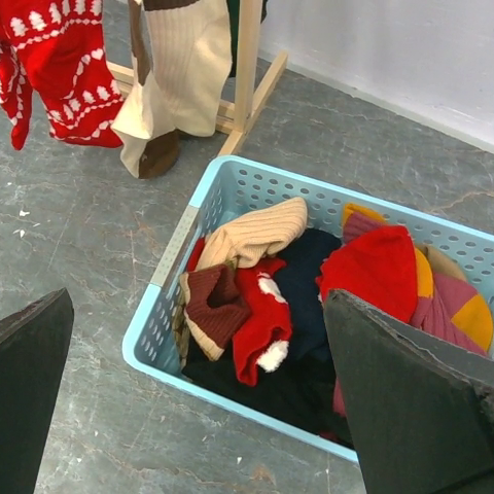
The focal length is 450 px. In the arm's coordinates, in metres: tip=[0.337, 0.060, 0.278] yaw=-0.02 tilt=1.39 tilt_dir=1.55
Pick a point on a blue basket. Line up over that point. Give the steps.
Blue basket: pixel (242, 185)
Spot straight below the gripper: (200, 400)
Error right in the picture: about 0.041 m
Error up in the picture: about 0.204 m
Picture right, in the arm's axes = (cos(yaw), sin(yaw)) = (cos(-0.02), sin(-0.02)) = (1.000, -0.020)
Picture up, in the arm's axes = (-sin(yaw), cos(yaw)) = (0.020, 1.000)
Move = error right * picture right + error up * picture up = 0.041 * (1.000, -0.020) + 0.204 * (0.020, 1.000) = (0.045, 0.203) m
Target = tip + move = (0.337, 0.060) + (0.045, 0.203) = (0.382, 0.263) m
Length of the move = sqrt(0.045^2 + 0.203^2) = 0.208 m
Lined up before the move (within 0.02 m)? 0.208 >= 0.02, so no
